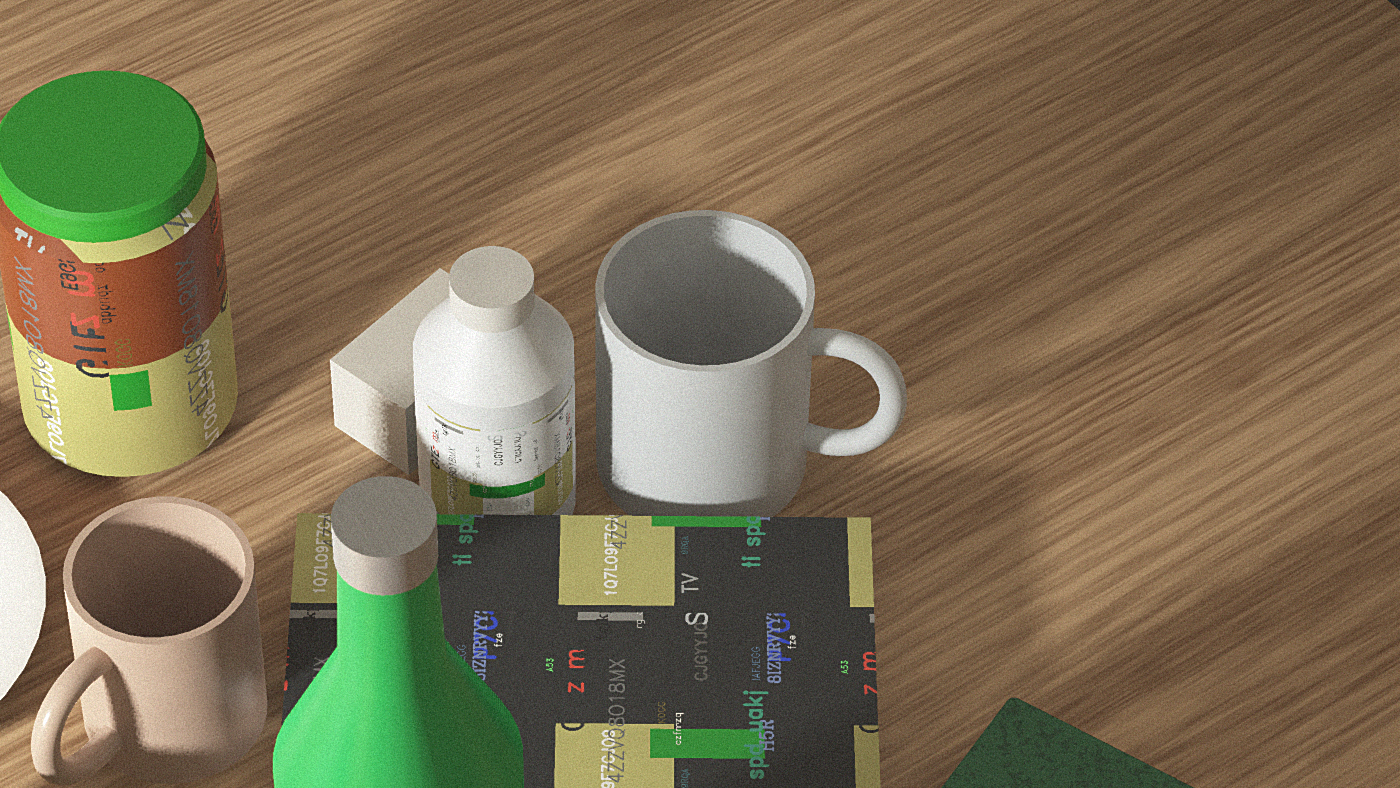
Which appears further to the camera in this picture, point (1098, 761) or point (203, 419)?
point (203, 419)

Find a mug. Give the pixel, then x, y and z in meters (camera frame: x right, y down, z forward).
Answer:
[158, 682], at (-0.186, 0.099, 1.516)

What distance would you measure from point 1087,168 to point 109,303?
1.371 ft

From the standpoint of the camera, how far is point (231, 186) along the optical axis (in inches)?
69.04

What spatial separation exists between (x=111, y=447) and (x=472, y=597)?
6.05 inches

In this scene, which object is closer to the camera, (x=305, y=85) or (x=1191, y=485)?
(x=1191, y=485)

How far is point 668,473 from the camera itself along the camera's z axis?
1.614m

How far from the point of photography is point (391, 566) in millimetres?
1246

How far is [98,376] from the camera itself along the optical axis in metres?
1.604

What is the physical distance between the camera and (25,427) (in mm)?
1669

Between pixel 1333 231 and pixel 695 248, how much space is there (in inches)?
10.93

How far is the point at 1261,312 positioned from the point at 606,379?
0.278m

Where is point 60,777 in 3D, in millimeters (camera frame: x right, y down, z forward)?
(-220, 132, 1520)

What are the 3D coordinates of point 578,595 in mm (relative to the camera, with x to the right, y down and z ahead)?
(-44, 72, 1587)

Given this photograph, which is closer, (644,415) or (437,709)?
(437,709)

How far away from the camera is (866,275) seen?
1727 mm

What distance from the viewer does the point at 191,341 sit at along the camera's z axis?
63.33 inches

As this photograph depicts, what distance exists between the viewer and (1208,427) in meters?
1.678

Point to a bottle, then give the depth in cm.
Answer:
[495, 393], 156.6 cm
